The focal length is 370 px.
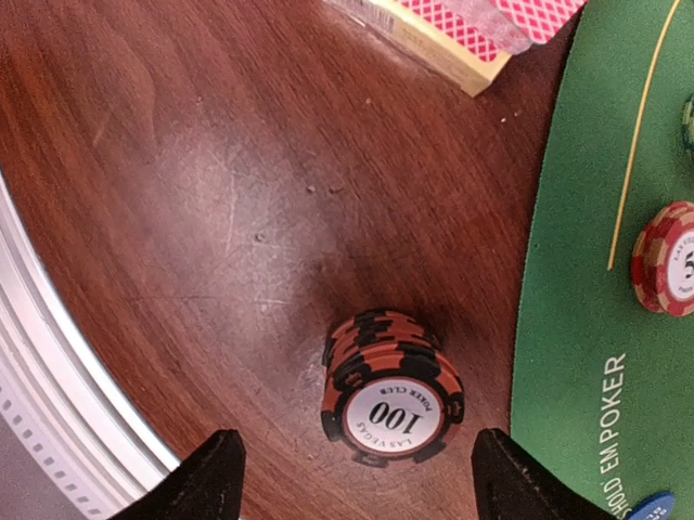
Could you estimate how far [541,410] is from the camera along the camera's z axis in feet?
0.41

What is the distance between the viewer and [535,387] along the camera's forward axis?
0.403 feet

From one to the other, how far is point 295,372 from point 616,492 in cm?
18.4

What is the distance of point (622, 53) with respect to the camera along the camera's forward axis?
0.10 meters

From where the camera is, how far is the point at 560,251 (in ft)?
0.37

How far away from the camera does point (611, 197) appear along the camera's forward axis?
0.353 feet

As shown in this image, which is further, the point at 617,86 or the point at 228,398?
the point at 228,398

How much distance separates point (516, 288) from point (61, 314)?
19.3 centimetres

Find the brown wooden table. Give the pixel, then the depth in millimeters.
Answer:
(163, 163), 117 millimeters

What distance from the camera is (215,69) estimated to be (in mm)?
109

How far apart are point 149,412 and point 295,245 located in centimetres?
10.6

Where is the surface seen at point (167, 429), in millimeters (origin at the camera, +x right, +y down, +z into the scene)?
(-84, 78, 140)

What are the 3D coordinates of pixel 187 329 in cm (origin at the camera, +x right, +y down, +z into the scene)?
(-6.3, 2.8, 12.9)

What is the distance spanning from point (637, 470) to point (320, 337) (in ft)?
0.60

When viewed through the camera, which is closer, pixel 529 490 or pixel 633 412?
pixel 529 490

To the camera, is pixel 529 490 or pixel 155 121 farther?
pixel 155 121

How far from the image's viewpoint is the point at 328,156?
0.373 feet

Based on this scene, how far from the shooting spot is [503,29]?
0.07 metres

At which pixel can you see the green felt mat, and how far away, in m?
(575, 217), 0.110 m
